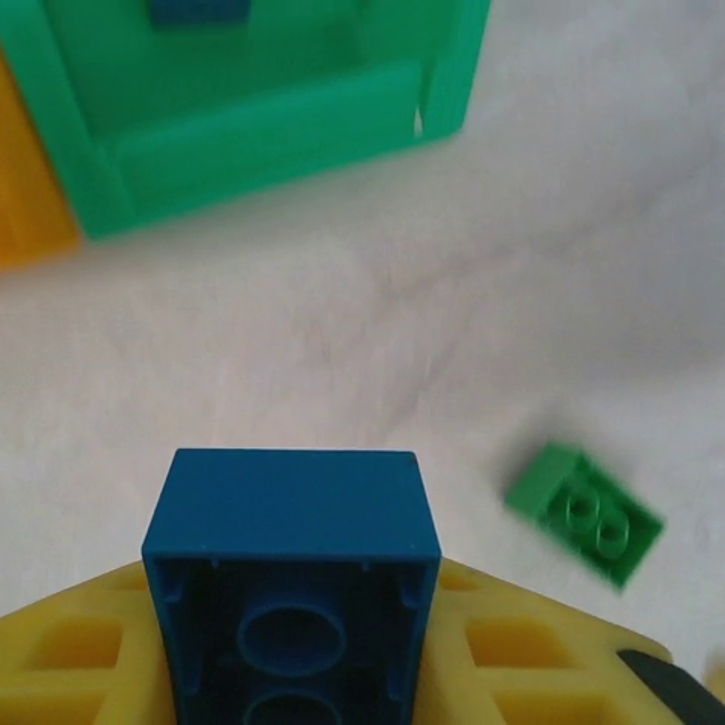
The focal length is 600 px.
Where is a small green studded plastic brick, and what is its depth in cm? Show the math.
Pixel: (565, 494)
Edges: (529, 466), (645, 553)
Size in pixels = sqrt((645 - 529)**2 + (553 - 466)**2) = 145 px
Physical size ~ 5.1 cm
Depth = focal length * physical size / size in pixels = 600 * 5.1 / 145 = 21.1 cm
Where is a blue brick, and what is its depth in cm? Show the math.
Pixel: (293, 559)
Edges: (150, 587), (434, 587)
Size in pixels = 434 - 150 = 284 px
Physical size ~ 3.2 cm
Depth = focal length * physical size / size in pixels = 600 * 3.2 / 284 = 6.8 cm
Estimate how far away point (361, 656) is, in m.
0.077
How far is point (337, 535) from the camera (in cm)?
6.7
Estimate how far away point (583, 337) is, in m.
0.231
